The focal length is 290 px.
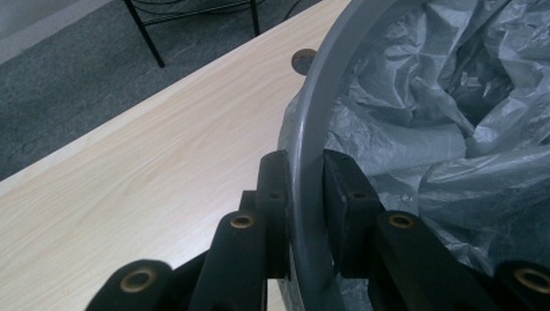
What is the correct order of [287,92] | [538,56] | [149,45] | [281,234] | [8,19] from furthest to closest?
[8,19]
[149,45]
[287,92]
[538,56]
[281,234]

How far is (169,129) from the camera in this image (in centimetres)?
42.4

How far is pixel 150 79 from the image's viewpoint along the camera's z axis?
1225mm

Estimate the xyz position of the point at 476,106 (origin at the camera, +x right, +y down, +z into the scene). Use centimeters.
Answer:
(12.6, -3.1, 18.1)

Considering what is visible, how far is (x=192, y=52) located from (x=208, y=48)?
71mm

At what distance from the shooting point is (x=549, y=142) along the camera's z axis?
0.527ft

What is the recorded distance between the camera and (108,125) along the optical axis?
0.43 metres

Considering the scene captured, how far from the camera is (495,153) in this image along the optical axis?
16.6cm

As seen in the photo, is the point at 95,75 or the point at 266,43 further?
the point at 95,75

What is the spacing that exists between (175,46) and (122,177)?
40.66 inches

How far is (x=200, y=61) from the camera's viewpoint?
1.25m

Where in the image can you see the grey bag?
[449,130]

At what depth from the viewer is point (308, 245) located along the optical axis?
0.09 metres

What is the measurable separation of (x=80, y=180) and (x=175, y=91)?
0.18 m

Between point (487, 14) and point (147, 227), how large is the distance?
0.40m

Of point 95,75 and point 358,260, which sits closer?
point 358,260

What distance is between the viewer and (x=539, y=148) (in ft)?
0.50

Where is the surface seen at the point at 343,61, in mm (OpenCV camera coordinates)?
(25, -34, 106)

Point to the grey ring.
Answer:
(315, 130)
